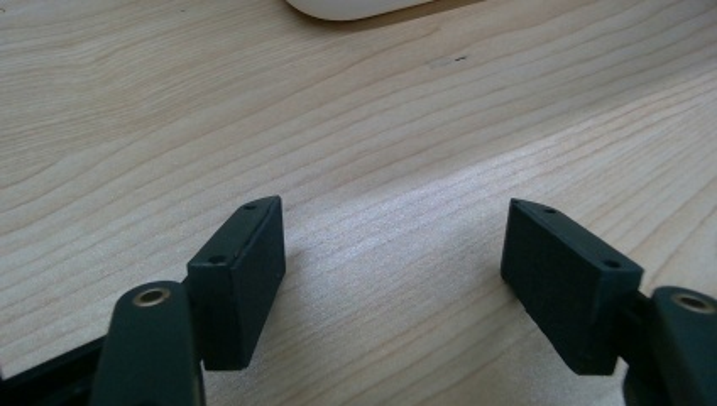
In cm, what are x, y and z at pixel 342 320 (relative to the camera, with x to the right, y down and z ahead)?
(-0.4, 3.2, 10.0)

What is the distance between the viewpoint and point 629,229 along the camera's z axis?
0.11 meters

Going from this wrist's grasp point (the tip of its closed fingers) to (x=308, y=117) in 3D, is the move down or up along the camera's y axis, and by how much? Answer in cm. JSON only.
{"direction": "up", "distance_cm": 3.9}

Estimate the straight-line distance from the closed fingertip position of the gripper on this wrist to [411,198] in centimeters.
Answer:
1.3

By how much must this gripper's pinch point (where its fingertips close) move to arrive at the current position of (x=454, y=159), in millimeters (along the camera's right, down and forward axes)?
(23, -22, 13)

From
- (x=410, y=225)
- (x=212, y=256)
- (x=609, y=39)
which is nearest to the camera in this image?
(x=212, y=256)

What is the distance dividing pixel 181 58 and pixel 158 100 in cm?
2.4

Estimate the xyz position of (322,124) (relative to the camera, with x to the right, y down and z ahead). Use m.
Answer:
(-0.013, -0.029, 0.133)

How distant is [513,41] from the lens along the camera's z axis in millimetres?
158

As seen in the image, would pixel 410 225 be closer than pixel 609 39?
Yes

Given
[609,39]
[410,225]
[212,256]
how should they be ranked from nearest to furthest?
[212,256] < [410,225] < [609,39]

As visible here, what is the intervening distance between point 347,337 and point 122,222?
0.08 meters

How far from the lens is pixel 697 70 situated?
0.15 meters

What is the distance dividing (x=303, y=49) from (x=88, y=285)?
0.11 m

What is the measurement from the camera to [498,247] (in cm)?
11.1

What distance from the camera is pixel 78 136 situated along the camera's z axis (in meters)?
0.13

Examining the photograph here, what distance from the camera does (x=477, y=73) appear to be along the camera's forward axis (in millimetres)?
148

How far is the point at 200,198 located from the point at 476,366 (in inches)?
3.73

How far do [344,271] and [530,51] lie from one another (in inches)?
4.86

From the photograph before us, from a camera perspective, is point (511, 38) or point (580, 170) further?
point (511, 38)

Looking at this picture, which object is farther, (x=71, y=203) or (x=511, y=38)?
(x=511, y=38)

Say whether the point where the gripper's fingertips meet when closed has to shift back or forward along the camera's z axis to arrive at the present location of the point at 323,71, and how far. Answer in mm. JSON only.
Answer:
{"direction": "forward", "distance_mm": 33}

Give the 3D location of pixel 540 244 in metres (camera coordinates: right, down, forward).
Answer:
(0.038, 0.009, 0.078)

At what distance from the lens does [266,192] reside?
0.390ft

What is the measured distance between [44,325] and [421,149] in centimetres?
12.2

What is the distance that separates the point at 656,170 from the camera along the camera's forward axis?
125 mm

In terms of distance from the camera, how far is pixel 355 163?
0.12 metres
